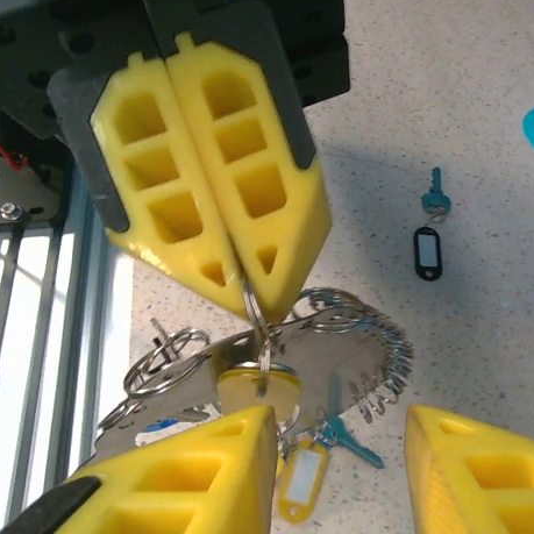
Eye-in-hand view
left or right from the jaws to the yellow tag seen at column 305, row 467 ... left
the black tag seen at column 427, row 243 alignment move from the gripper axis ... right by 2.9 in, down by 3.3 in
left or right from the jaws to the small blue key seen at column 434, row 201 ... right
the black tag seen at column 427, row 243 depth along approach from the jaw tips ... 10.9 in
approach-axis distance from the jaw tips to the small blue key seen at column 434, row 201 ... 12.3 in
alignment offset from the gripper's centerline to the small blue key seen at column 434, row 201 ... right by 3.3 in, down by 2.3 in
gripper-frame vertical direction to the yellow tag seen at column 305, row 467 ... down
